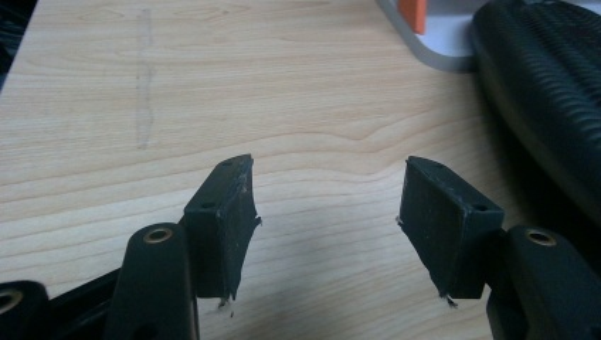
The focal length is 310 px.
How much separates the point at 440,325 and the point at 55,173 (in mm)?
192

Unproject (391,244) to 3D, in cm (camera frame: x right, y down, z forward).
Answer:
(4.3, 3.5, 14.4)

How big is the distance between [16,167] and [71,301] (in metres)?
0.136

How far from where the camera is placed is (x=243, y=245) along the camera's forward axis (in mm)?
90

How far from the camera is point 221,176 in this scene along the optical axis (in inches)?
3.52

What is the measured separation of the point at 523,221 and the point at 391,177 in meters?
0.069

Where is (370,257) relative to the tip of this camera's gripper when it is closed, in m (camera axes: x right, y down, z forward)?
(0.022, 0.032, 0.026)

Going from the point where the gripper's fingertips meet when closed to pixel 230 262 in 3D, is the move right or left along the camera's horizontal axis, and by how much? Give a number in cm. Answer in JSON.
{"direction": "left", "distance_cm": 2.7}

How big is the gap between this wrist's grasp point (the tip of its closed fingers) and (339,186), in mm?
49

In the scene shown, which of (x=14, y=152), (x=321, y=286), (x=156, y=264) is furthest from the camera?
(x=14, y=152)

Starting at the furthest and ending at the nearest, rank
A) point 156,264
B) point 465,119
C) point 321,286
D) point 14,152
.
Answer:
1. point 465,119
2. point 14,152
3. point 321,286
4. point 156,264

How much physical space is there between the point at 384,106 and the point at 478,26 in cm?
9.5

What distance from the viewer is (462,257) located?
0.246 ft

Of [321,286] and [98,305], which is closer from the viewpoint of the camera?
[98,305]

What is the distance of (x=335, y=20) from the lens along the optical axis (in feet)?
0.854

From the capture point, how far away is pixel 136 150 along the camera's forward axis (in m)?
0.165

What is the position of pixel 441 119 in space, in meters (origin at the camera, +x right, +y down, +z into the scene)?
(0.091, -0.033, 0.197)

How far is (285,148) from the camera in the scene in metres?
0.174

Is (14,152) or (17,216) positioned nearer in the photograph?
(17,216)

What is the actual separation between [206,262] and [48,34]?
247mm

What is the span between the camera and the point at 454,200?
0.077 m

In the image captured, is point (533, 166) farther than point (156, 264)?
Yes

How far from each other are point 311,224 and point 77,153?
0.421 ft

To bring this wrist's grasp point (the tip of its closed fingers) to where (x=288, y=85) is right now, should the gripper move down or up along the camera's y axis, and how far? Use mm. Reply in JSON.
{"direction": "up", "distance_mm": 64}

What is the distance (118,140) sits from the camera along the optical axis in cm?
16.8

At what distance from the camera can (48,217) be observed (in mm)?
139

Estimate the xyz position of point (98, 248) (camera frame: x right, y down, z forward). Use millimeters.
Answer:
(-88, 34, 133)
